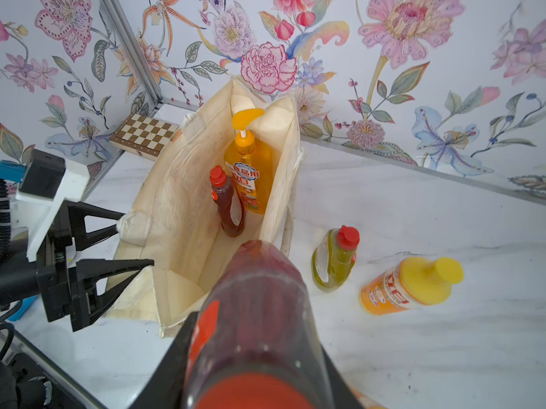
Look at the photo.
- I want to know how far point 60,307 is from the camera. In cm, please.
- 20.0 cm.
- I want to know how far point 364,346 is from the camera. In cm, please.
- 46.1 cm.
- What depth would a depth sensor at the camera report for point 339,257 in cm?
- 36.9 cm.
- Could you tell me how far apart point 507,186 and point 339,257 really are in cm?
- 55.3 cm.
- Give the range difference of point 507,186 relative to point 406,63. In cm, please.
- 14.4 cm.
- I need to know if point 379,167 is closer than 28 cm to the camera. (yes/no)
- No.
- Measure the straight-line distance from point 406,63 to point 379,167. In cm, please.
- 23.0 cm.
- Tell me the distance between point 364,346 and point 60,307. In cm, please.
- 47.9 cm.
